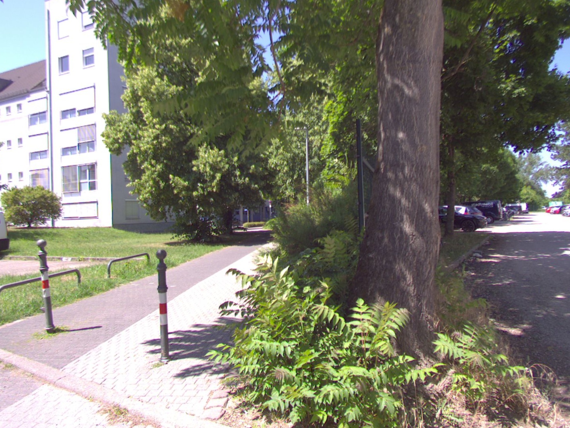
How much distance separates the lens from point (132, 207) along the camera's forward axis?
3308cm

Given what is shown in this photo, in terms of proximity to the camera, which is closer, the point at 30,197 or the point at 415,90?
the point at 415,90

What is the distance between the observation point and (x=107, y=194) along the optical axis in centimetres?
3142

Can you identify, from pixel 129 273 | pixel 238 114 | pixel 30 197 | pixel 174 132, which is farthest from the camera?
pixel 30 197

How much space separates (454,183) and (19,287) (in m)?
14.7

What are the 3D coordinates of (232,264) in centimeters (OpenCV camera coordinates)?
(-147, 136, 1112)

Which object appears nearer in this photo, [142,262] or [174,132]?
[142,262]

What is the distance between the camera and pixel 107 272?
8.44 metres

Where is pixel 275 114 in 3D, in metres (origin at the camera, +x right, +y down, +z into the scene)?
(-0.09, -0.94, 3.80)

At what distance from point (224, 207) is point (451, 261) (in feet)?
37.7

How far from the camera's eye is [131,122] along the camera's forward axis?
1906 centimetres

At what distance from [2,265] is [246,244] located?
10.00m

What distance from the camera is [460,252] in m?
10.7

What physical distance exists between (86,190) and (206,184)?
20.0 m

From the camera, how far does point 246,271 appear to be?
9.59 metres

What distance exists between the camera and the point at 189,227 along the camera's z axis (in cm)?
2011

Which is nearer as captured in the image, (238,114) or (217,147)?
(238,114)

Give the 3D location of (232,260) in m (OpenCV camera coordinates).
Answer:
(-1.61, 1.37, 12.14)

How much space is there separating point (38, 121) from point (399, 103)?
40.2 metres

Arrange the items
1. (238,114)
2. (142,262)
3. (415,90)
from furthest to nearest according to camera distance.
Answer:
(142,262) → (238,114) → (415,90)

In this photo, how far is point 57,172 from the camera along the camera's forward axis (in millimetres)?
33984

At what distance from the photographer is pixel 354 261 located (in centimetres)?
519

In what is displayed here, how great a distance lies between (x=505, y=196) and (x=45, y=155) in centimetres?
7818
